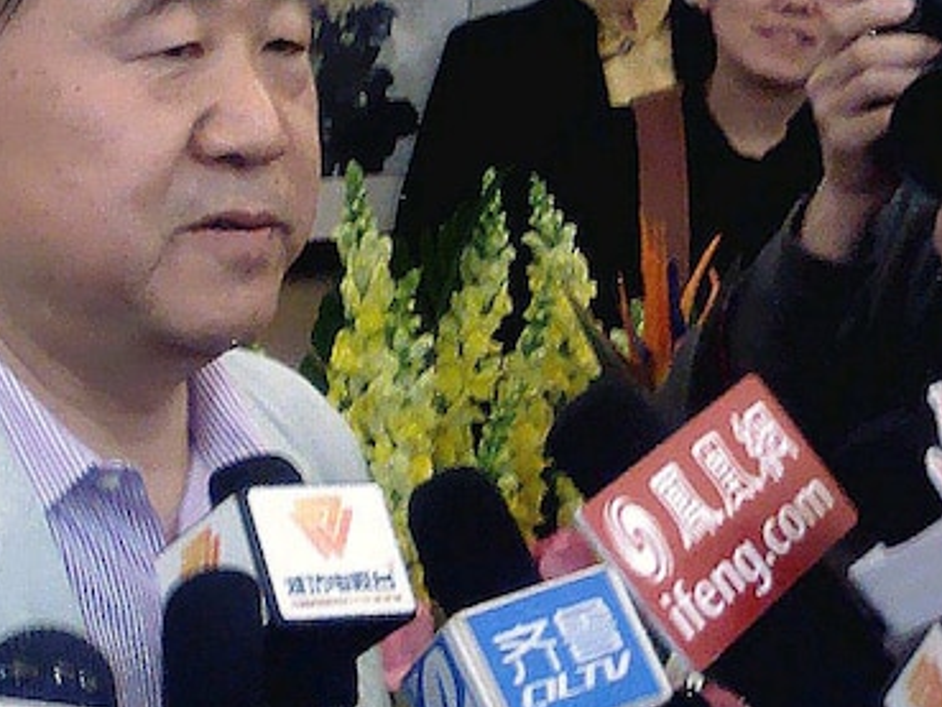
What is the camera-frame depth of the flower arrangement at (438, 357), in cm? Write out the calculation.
Edges: (537, 188), (537, 540)
True size across the line of sight ≈ 20.4 cm
Size in pixels = 540 - 188 = 352 px
Focal length ≈ 1860 px
Distance = focal length * true size / size in pixels = 1860 * 20.4 / 352 = 107.8 cm
